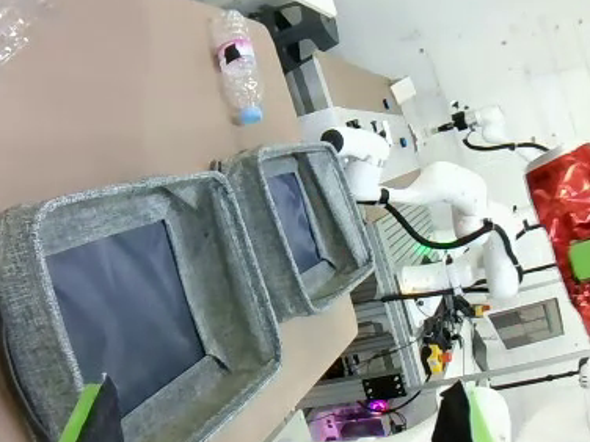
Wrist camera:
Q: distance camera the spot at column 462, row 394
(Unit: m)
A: 0.123 metres.
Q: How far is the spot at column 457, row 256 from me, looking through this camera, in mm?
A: 2012 millimetres.
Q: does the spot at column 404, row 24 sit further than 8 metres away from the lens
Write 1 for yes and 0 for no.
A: 0
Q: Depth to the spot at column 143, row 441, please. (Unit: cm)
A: 47.0 centimetres.
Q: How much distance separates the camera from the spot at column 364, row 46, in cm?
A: 355.9 centimetres.
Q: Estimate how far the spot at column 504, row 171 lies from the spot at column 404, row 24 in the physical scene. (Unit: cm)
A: 111.3 centimetres.
